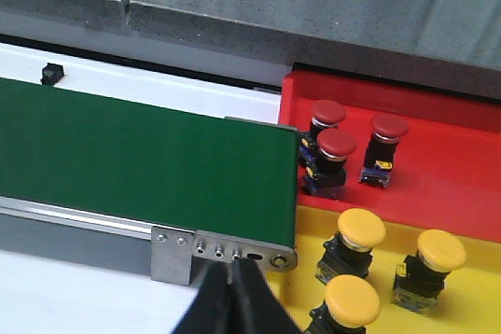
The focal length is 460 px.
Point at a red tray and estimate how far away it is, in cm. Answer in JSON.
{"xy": [461, 173], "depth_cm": 54.6}
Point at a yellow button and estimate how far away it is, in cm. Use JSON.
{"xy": [351, 299], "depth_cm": 31.0}
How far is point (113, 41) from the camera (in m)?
0.624
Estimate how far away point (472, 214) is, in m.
0.497
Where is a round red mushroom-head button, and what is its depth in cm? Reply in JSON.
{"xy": [393, 126], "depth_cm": 46.7}
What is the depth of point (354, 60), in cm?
57.5
